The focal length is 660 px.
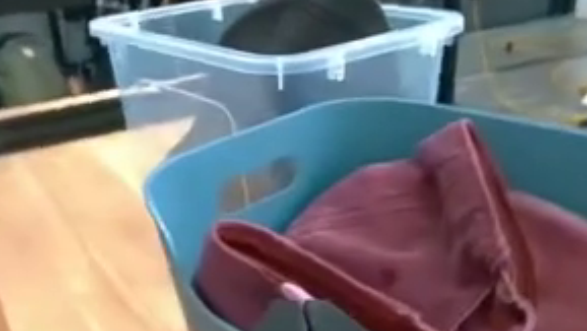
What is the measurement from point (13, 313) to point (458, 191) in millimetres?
280

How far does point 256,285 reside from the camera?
0.266 metres

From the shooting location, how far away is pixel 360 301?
26.8 cm

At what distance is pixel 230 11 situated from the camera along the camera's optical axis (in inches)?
24.12

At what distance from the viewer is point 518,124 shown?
34.9 centimetres

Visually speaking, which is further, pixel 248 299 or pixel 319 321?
pixel 248 299

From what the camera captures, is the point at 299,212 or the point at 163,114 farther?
the point at 163,114

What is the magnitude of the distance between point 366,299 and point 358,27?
0.277m

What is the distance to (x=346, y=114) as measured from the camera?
39.3 cm

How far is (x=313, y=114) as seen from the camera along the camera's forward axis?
0.382m

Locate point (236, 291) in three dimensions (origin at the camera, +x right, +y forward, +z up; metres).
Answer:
(-0.024, 0.269, -0.052)

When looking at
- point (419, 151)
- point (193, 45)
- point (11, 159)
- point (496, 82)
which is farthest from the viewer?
point (496, 82)

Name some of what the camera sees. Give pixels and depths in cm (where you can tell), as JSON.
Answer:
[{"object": "black cap", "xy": [301, 13], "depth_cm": 51.6}, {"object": "transparent bin", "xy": [165, 57]}]

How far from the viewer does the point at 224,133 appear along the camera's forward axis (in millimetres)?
448

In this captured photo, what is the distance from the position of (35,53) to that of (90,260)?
301.8cm

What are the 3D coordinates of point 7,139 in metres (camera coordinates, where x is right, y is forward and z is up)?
(-0.314, 0.702, 0.029)

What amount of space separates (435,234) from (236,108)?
0.153 metres

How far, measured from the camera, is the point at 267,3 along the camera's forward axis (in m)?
0.546
